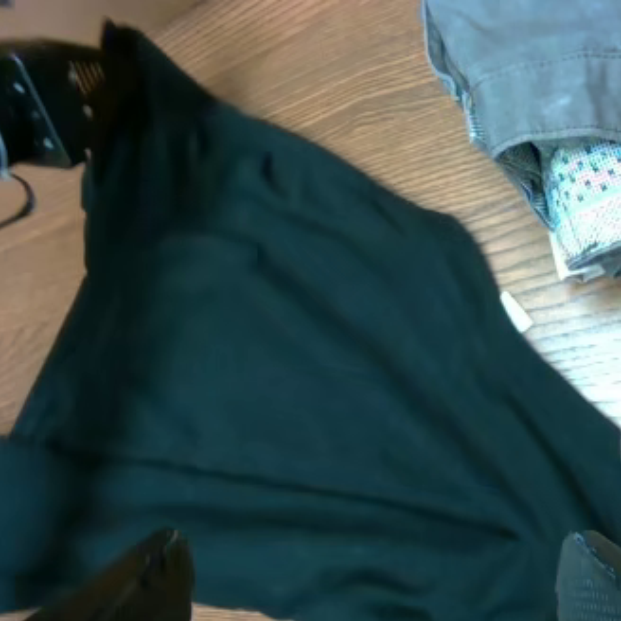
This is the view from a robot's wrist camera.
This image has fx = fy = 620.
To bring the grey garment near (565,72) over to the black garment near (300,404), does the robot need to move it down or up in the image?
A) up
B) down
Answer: B) down
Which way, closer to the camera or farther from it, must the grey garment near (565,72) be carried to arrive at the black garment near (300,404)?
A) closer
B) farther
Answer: B) farther
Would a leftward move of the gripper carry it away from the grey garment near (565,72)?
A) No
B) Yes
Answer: B) Yes
